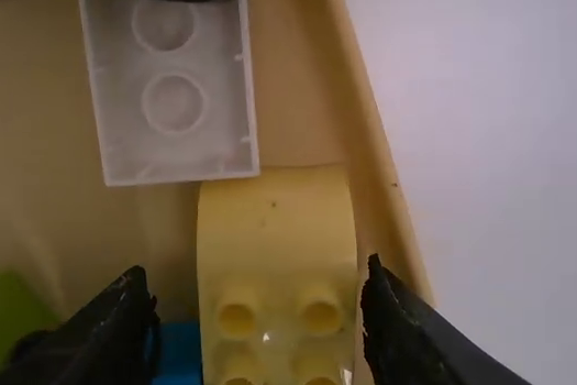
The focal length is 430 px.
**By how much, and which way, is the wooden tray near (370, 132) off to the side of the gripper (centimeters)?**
2.7 cm right

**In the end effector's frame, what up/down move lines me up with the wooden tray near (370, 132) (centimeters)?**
3.0 cm up

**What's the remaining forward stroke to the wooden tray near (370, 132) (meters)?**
0.019 m

